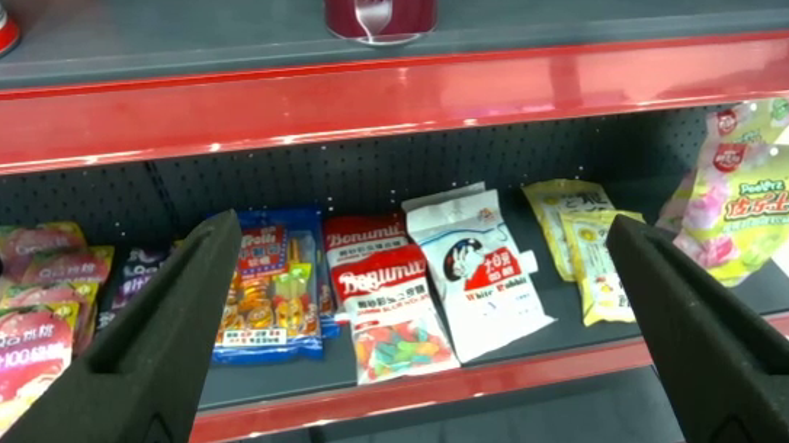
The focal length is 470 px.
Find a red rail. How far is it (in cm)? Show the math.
Location: (363, 105)
Endpoints: (388, 60), (394, 133)
Size in the image = sqrt((394 - 388)**2 + (133 - 60)**2) = 73 px
Physical size ~ 3.9 cm
Distance from the camera = focal length * physical size / size in the image = 470 * 3.9 / 73 = 25.1 cm
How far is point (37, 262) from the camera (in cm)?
66.7
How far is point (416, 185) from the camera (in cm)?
73.3
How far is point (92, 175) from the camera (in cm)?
62.3
